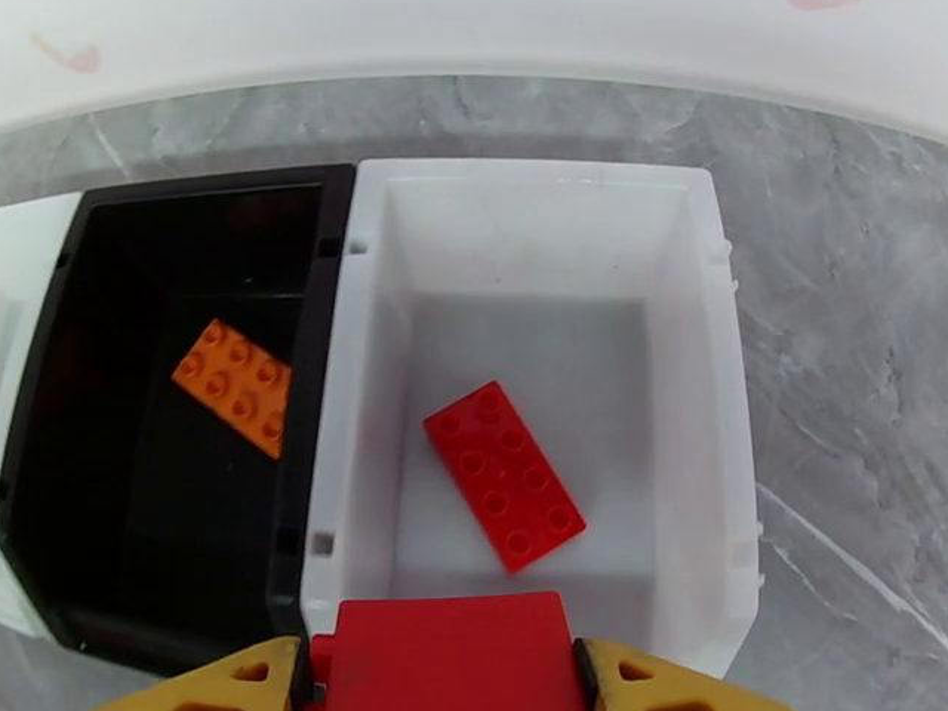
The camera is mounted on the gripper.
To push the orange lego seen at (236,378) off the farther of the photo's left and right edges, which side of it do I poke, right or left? Left.
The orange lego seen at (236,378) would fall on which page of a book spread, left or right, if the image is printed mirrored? Right.
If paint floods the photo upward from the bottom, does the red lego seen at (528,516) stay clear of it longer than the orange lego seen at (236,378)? No.
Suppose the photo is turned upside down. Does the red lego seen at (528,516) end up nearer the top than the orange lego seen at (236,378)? Yes.
